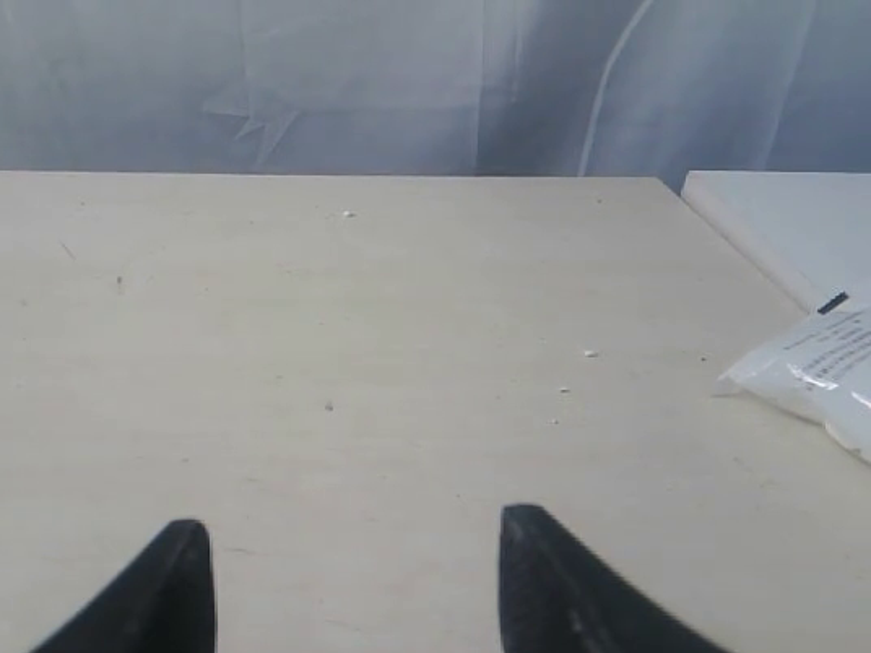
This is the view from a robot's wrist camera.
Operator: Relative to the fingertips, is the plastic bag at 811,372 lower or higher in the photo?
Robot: higher
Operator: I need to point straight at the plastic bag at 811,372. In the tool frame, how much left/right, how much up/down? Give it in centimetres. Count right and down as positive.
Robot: +22.0, +6.8
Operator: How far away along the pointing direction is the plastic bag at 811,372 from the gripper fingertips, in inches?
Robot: 9.9
